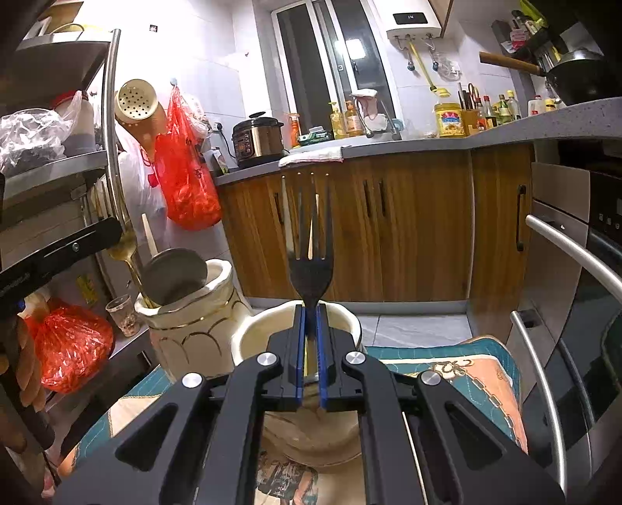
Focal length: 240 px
The patterned teal-and-peach cloth at pixel 467,373 sits 18.3 cm from the camera.
The grey spoon at pixel 175,276 sits 12.0 cm from the camera.
The gold-trimmed holder at pixel 194,334 sits 13.3 cm from the camera.
The plain holder at pixel 245,334 sits 14.8 cm from the camera.
The red bag at pixel 187,187 sits 86.3 cm from the camera.
The grey counter at pixel 428,142 sits 72.7 cm from the camera.
